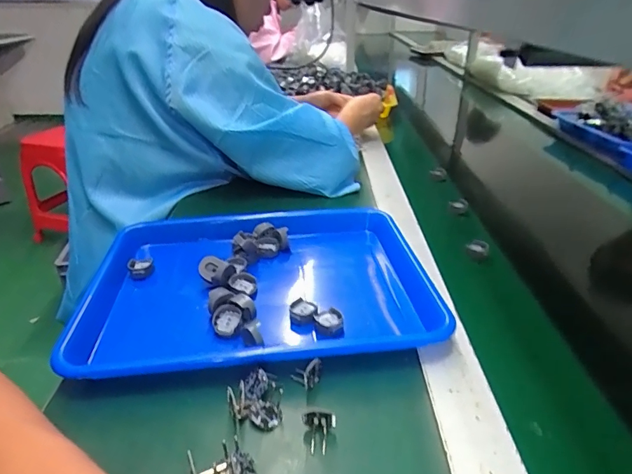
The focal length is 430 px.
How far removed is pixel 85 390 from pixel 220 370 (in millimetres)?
106

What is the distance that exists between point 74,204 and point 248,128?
1.127 feet

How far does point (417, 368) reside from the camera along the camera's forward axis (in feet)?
1.184

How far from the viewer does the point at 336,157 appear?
2.147ft

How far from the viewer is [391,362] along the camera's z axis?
14.61 inches

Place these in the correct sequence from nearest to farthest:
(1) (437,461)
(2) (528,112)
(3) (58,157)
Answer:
(1) (437,461) < (2) (528,112) < (3) (58,157)

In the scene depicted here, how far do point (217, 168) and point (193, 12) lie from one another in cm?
22.9

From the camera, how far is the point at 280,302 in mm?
456

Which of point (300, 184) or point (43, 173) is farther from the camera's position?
point (43, 173)

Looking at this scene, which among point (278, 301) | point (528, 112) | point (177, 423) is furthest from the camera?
point (528, 112)

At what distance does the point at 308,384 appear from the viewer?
0.343 metres

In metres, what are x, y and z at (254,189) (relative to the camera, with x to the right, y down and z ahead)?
(-0.098, -0.076, 0.690)

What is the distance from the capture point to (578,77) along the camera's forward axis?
1240 millimetres

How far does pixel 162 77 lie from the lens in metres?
0.595

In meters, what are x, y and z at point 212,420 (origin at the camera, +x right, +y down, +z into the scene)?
(-0.078, 0.138, 0.325)

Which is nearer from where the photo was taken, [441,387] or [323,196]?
[441,387]

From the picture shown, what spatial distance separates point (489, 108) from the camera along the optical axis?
1440 mm

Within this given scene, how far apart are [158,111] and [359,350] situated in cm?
46.5

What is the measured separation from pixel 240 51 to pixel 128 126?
0.198 meters

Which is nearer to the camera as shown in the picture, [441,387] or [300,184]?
[441,387]

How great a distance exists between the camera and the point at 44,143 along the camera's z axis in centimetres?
192.1

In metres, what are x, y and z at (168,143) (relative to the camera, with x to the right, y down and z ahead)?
(-0.222, -0.140, 0.648)

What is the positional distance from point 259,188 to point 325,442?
1.483ft
